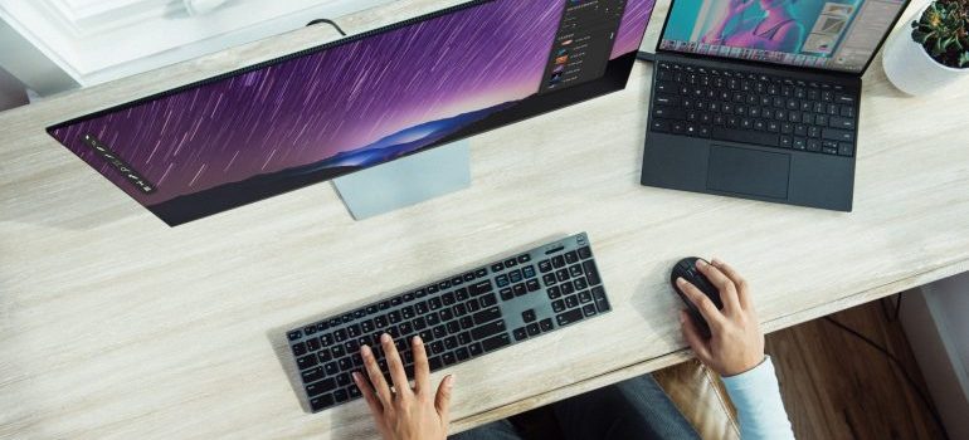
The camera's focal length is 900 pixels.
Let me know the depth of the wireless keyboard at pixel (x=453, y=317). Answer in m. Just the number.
1.22
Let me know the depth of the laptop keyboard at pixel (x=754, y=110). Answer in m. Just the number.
1.28
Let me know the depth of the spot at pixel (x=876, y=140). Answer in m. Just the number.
1.28
